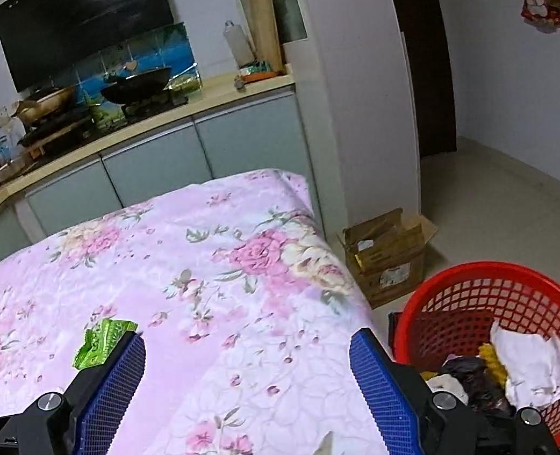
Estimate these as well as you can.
please estimate depth for pixel x=172, y=441
Answer in centimetres. Number only.
18.8
What is the distance between pixel x=269, y=132 and pixel x=473, y=351, measured point to point (centimetres)? Number only.
102.4
Which is closer to the camera if you compare pixel x=411, y=32 and pixel x=237, y=17?
pixel x=237, y=17
Tell me the distance from the camera to pixel x=269, y=132. Answer in centimetres. Number only.
118.5
Work out how far pixel x=476, y=117 is from pixel x=482, y=387. Answer in centimetres. Number only.
221.5
Depth to pixel x=476, y=117, please. Answer in centimetres. Number only.
189.6
